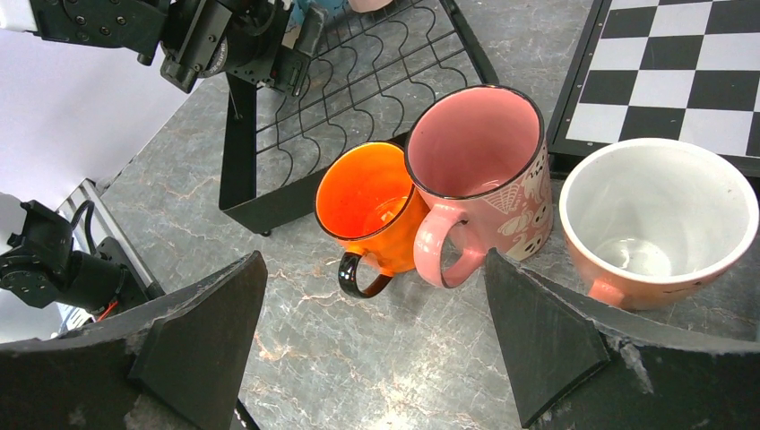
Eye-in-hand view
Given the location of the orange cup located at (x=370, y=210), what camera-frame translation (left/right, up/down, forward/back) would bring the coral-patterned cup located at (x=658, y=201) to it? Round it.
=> 0.18 m left, 0.00 m down, 0.12 m forward.
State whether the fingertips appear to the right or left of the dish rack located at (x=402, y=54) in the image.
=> Left.
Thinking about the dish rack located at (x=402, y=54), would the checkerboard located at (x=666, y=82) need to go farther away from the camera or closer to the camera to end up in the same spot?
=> Farther.
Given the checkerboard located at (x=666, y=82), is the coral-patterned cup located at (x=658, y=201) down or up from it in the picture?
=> Down.
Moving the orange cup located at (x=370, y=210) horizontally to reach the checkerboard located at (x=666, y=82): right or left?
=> Right.
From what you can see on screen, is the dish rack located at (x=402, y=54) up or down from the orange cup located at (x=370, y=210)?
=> Up.
